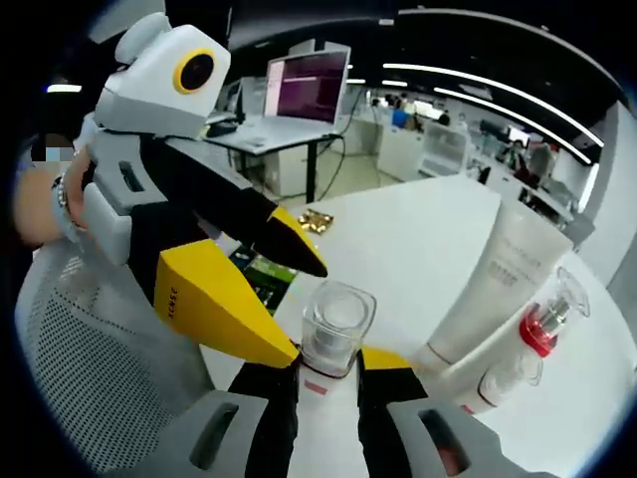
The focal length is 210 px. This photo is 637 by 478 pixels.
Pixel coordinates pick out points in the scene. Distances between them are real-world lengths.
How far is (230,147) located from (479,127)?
4.934m

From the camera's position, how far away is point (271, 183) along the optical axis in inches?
77.94

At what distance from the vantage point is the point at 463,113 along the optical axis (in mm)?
3222

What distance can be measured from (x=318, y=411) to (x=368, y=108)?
342.8cm

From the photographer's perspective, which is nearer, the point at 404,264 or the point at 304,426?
the point at 304,426

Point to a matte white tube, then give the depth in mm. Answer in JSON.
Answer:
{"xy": [490, 278], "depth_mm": 113}

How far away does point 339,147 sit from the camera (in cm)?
325.6

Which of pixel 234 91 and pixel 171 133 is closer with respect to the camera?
pixel 171 133

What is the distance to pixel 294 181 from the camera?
1.949 metres

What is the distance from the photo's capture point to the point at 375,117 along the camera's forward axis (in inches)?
97.05

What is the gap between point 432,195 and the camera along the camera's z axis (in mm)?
568

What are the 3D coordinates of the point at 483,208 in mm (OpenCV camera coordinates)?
(508, -135, 565)

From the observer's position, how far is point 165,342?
17.1cm

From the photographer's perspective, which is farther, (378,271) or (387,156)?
(387,156)

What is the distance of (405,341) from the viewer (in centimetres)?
21.5

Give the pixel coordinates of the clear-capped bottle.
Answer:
(334,326)

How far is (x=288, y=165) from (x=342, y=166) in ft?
4.181

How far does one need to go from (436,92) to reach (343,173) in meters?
3.459

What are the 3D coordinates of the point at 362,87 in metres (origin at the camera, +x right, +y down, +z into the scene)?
(0.711, -3.675, 3.720)
